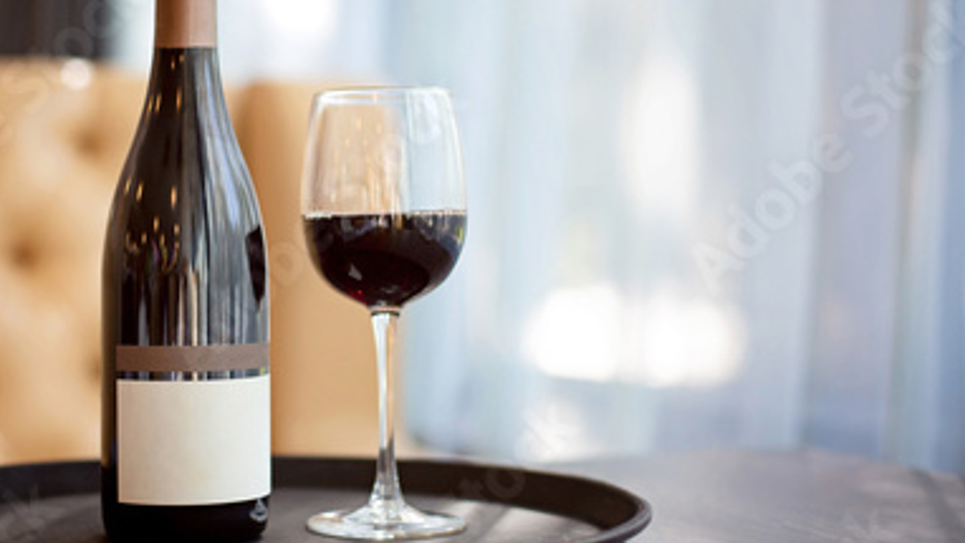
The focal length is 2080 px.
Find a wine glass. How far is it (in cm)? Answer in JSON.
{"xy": [382, 251], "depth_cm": 105.7}
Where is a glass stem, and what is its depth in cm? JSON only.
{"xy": [387, 400], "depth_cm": 103.9}
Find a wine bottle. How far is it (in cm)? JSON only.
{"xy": [188, 291], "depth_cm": 100.3}
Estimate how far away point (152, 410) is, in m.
0.96
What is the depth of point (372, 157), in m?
1.05
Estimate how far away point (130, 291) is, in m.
1.01
